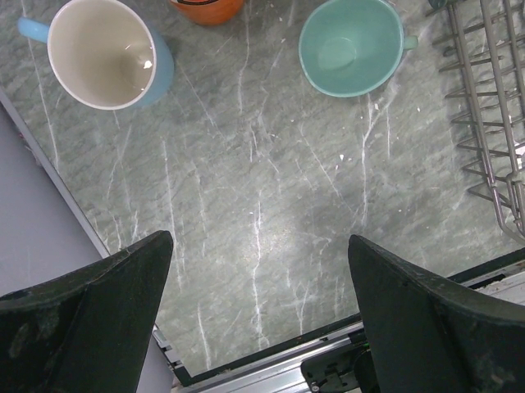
Operator: Someone wants to drag the large orange mug seen at [208, 12] to the light blue mug seen at [111, 61]. Do they drag it right or left in the picture?
Robot: left
Operator: Must the gripper travel right to line up horizontally with the dish rack seen at [480, 63], which stays where it is? Reply YES or NO.
Robot: YES
Operator: Taking the light blue mug seen at [111, 61] as the fixed target, in which direction, right or left, must the mint green mug seen at [353, 41] travel within the frame?
Robot: left
